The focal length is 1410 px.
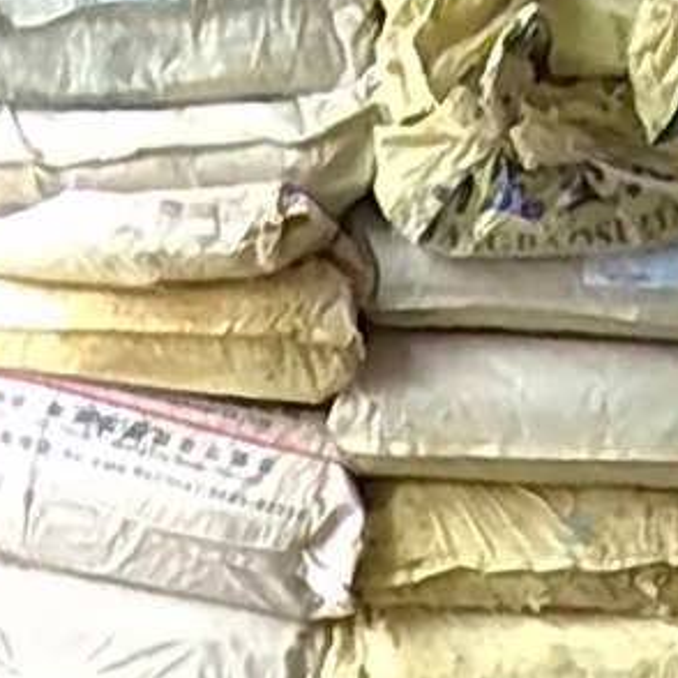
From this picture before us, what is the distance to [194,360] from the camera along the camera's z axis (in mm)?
1302

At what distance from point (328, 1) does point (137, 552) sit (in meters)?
0.548

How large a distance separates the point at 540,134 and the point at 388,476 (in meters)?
0.369

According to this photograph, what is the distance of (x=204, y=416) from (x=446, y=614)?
1.004 ft

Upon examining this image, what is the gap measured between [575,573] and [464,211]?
36.2 centimetres

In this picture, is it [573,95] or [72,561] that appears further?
[72,561]

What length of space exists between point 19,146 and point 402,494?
1.575ft

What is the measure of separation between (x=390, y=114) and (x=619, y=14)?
0.207 metres

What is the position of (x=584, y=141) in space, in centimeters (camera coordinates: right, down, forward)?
(20.4, -16.2, 118.1)

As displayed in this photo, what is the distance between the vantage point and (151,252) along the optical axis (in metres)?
1.263

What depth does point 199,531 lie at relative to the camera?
132.8 cm

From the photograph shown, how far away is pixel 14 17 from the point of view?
50.63 inches

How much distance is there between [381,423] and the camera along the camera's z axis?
1.305 m

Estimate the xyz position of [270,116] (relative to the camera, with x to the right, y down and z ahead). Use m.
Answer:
(-0.060, -0.198, 1.299)

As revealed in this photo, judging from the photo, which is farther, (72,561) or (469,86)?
(72,561)

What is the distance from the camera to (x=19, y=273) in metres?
1.316

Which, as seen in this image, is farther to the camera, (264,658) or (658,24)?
(264,658)

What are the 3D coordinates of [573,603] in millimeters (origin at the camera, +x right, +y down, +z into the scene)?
(227, 256, 1339)

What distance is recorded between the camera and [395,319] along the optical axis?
52.48 inches

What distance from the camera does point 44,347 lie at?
1340 mm

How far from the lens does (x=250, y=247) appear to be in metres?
1.263
